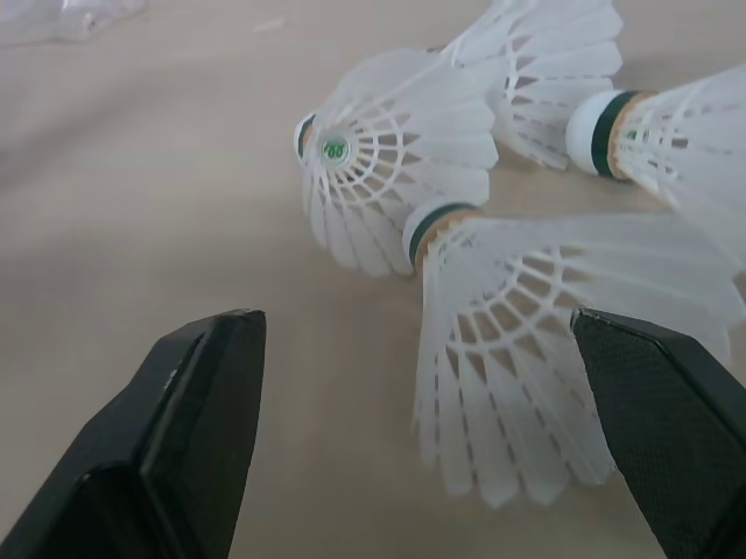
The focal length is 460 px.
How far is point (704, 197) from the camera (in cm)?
11.3
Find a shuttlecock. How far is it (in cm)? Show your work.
Location: (400, 139)
Endpoints: (314, 234), (478, 78)
Apparent size = √((478 - 314)² + (234 - 78)²) = 226 px
True size ≈ 7.3 cm
Distance = focal length × true size / apparent size = 460 × 7.3 / 226 = 14.9 cm
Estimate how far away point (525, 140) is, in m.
0.152
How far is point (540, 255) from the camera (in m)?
0.119
